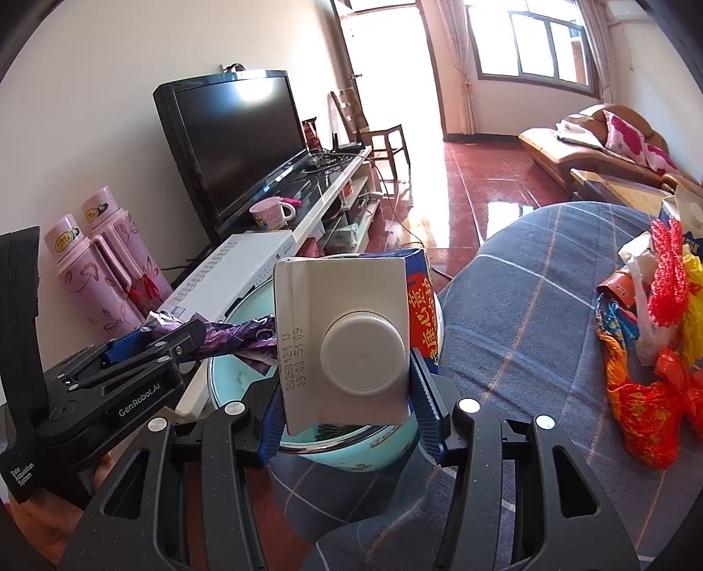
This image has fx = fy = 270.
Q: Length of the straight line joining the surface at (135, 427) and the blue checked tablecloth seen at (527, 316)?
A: 25.5 cm
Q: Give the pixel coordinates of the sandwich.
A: This image doesn't seem to have a sandwich in it.
